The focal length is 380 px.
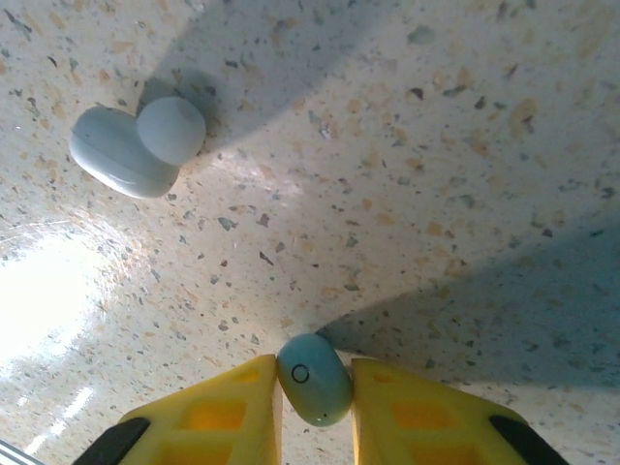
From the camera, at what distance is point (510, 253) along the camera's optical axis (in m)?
0.068

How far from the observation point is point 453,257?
0.237 ft

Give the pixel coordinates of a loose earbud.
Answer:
[136, 150]

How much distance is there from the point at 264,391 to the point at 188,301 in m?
0.043

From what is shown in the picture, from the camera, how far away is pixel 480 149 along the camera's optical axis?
0.061 meters

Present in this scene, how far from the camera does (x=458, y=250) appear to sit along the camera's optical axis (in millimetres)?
71

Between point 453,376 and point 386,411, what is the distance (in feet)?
0.096

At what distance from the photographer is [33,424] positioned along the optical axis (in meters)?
0.200

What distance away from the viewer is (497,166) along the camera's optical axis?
0.062 meters

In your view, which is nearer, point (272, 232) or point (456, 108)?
point (456, 108)

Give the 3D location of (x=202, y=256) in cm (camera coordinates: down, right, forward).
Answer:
(0.5, -2.7, 9.5)

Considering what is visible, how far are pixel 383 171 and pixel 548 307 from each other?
0.041 m

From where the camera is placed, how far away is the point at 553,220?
2.48 inches

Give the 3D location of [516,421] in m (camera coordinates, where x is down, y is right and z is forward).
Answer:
(0.030, 0.034, 0.061)

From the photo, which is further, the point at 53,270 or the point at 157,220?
the point at 53,270

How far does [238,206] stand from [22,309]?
0.114m

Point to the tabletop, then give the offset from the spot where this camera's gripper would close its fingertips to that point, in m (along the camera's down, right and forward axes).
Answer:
(436, 194), offset (-0.042, 0.021, -0.025)

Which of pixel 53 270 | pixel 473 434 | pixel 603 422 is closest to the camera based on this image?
pixel 473 434

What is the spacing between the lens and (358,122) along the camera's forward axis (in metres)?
0.066
